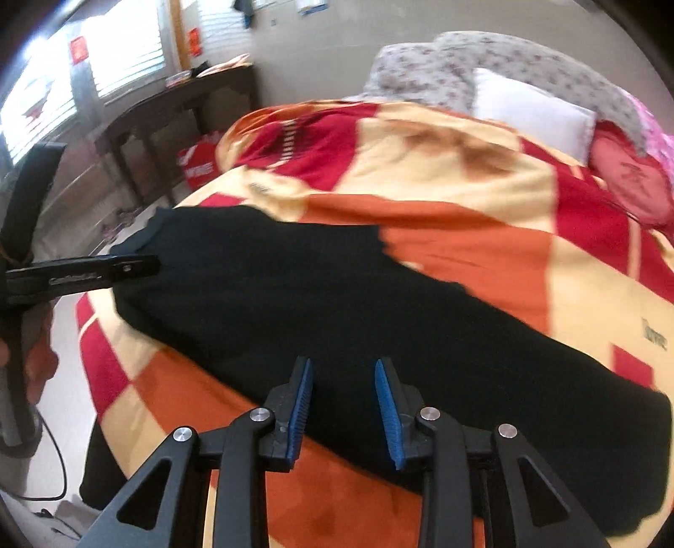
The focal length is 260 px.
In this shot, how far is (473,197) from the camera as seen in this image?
226 mm

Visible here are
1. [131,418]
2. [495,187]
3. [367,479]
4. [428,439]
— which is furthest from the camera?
[495,187]

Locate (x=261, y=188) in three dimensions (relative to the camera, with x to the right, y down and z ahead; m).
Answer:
(-0.098, -0.140, 0.297)

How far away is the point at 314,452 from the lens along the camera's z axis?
124 mm

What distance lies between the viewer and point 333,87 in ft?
3.539

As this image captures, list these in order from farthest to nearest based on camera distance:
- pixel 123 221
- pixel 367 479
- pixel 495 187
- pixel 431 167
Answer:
pixel 123 221 > pixel 431 167 > pixel 495 187 > pixel 367 479

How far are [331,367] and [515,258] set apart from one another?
190 mm

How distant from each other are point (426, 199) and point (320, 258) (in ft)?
0.451

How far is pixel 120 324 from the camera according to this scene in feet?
0.628

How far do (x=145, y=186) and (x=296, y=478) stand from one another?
2356mm

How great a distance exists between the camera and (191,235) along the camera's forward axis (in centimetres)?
22.3

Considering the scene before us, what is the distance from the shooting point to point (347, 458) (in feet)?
0.394

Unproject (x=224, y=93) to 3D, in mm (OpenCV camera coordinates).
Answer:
(-837, -1502, 1321)

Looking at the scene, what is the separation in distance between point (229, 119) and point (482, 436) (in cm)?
219.6

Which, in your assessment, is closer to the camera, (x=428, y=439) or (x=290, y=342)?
(x=428, y=439)

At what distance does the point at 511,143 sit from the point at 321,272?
1.309ft

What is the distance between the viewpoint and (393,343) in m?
0.145

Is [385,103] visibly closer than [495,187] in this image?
No

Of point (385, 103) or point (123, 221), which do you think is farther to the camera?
point (123, 221)

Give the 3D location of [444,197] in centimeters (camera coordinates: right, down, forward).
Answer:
(10.8, -10.3, 23.7)

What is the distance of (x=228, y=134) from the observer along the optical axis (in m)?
0.509

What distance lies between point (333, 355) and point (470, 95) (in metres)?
0.913

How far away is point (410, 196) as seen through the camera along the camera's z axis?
10.02 inches
